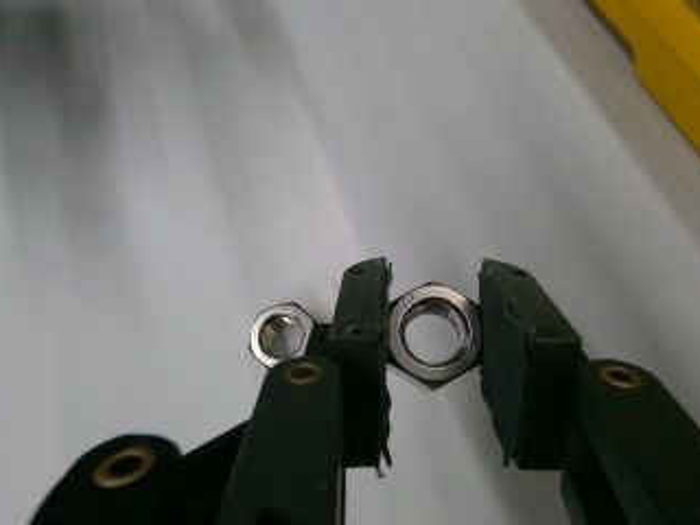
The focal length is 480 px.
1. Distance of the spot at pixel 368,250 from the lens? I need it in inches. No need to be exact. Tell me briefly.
The spot at pixel 368,250 is at a depth of 7 in.
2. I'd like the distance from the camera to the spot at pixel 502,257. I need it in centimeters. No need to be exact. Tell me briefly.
The camera sees the spot at pixel 502,257 at a depth of 16 cm.
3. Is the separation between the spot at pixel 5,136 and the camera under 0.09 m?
Nope
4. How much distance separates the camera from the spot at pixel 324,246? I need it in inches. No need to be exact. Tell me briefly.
The distance between the lens and the spot at pixel 324,246 is 7 in.
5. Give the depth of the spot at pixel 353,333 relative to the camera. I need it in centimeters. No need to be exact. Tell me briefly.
The estimated depth of the spot at pixel 353,333 from the camera is 8 cm.
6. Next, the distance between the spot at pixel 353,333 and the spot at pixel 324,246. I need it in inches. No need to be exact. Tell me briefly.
Going straight from the spot at pixel 353,333 to the spot at pixel 324,246 covers 4 in.
